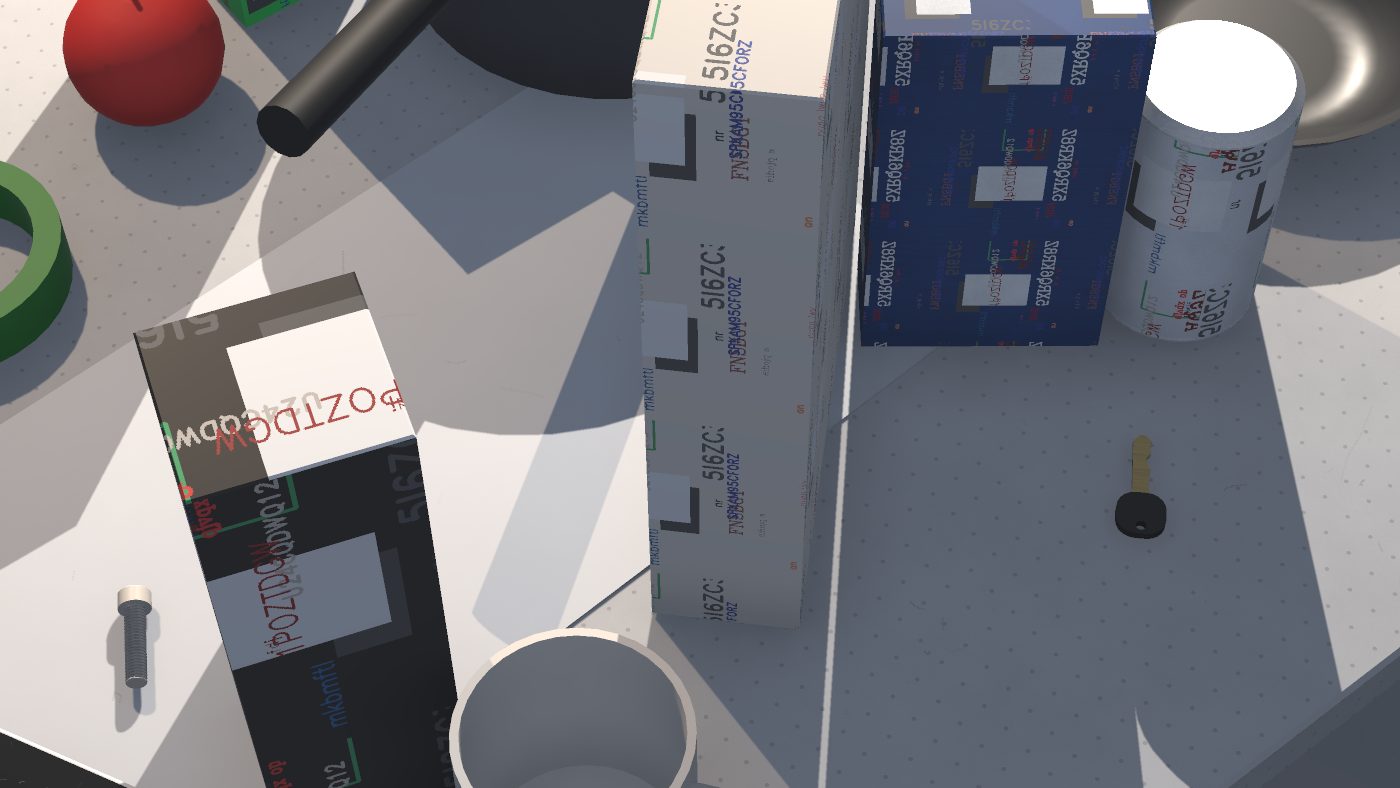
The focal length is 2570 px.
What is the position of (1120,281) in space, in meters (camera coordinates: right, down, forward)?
(0.166, -0.045, 1.017)

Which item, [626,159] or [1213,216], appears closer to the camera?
[1213,216]

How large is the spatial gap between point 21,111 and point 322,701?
0.398 meters

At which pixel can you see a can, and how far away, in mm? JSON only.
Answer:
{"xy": [1204, 179], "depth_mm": 951}

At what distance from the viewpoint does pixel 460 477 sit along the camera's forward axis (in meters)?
0.993

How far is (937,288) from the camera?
100.1cm

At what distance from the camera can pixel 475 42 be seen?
111.5 centimetres

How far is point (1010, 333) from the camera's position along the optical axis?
1.023 meters

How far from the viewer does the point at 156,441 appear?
3.296 ft

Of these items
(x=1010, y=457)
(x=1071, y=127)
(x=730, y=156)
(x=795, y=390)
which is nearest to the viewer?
(x=730, y=156)

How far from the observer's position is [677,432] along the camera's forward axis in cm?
86.2

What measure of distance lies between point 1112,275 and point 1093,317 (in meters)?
0.020

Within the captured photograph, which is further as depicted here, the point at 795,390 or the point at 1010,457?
the point at 1010,457

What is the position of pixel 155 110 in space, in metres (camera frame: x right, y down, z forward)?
(-0.228, -0.119, 1.076)

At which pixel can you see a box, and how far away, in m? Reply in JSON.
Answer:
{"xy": [998, 168], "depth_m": 0.945}

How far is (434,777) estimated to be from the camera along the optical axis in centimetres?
89.3

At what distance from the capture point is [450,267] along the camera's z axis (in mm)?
1057

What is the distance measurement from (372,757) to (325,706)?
0.042 meters

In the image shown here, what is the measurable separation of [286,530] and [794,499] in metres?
0.202
